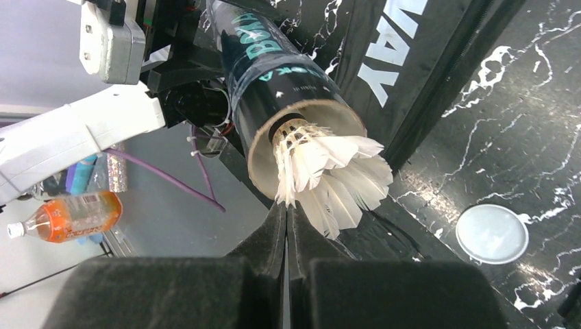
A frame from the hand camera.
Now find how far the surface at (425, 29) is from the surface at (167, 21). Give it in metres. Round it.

My estimate is 0.27 m.

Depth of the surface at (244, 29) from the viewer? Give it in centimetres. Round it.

24 cm from the camera.

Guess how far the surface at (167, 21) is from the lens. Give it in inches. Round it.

10 in, roughly.

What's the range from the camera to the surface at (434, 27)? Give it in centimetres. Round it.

Somewhere near 33 cm.

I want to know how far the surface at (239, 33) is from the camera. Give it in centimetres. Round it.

About 23 cm from the camera.

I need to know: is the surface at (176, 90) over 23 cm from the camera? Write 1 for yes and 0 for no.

1

